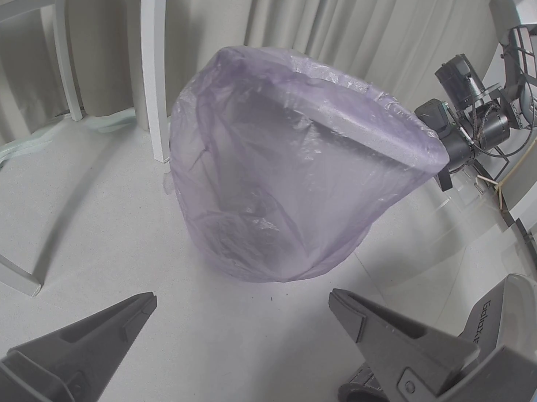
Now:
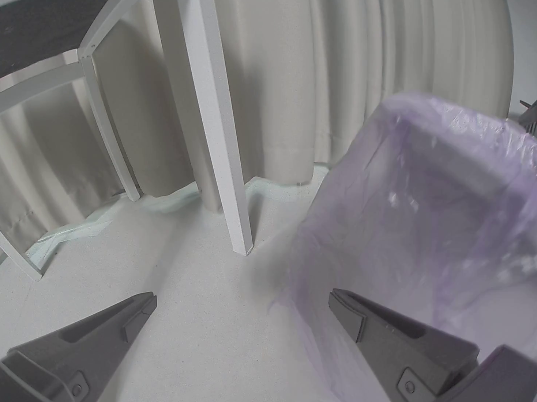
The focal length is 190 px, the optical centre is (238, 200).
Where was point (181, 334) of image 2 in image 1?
[105, 213]
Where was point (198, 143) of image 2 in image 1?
[139, 71]
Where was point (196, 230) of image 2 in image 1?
[128, 145]
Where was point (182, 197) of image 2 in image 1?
[120, 119]
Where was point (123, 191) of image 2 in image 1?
[67, 111]
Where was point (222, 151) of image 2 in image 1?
[152, 74]
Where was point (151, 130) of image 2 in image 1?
[103, 57]
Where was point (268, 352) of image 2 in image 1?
[166, 225]
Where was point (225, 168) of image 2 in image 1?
[152, 88]
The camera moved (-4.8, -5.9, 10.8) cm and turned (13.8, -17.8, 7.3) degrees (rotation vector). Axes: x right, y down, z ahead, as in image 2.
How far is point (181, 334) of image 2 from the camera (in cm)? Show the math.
In image 1: (105, 213)
Lens distortion: too large to triangulate
Depth: about 21.6 cm
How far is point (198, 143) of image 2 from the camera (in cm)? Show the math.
In image 1: (139, 71)
Lens distortion: too large to triangulate
Depth: about 31.1 cm
